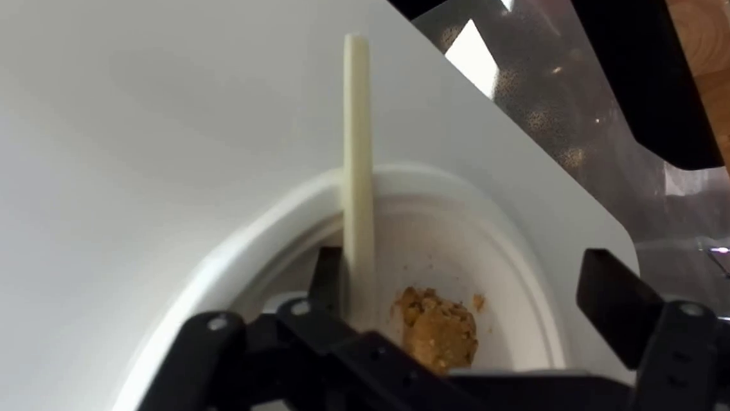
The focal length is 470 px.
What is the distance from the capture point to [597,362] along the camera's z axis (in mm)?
291

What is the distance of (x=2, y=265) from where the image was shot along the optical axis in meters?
0.110

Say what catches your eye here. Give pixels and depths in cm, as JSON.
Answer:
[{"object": "snack bar", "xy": [440, 334], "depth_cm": 17.5}, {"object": "plastic fork", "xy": [357, 175], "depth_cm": 16.3}]

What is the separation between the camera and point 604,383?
0.092 meters

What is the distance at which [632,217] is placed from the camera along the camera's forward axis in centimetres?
232.6

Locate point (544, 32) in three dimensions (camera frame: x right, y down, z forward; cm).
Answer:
(74.0, -71.2, 195.1)

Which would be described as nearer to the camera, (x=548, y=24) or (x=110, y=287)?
(x=110, y=287)

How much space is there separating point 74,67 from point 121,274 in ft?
0.181

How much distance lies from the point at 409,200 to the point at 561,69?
82.13 inches

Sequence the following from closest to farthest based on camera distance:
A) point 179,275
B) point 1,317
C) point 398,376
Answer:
point 398,376
point 1,317
point 179,275

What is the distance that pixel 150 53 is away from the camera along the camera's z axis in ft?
0.450

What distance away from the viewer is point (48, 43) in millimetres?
121

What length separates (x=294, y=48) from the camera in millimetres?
170

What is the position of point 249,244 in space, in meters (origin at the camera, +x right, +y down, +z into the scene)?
(-0.036, 0.012, 0.148)

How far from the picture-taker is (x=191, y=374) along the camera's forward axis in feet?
0.302

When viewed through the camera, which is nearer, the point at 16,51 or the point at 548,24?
the point at 16,51

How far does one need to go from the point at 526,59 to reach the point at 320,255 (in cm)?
189.4

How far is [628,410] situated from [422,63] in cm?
16.9
